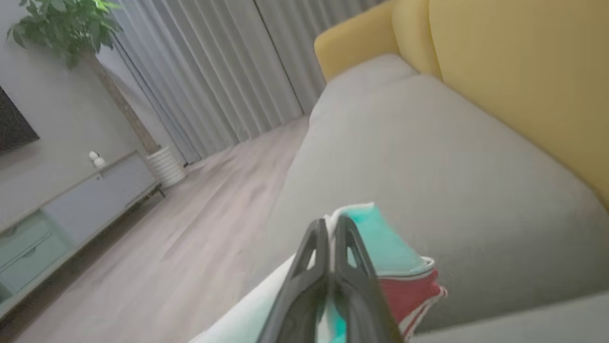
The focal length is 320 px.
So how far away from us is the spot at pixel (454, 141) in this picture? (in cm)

I'd estimate 60 cm.

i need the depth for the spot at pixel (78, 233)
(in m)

2.18 m from the camera.

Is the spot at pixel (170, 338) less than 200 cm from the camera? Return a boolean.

True

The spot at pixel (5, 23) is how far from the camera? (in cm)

I'd say 267 cm.

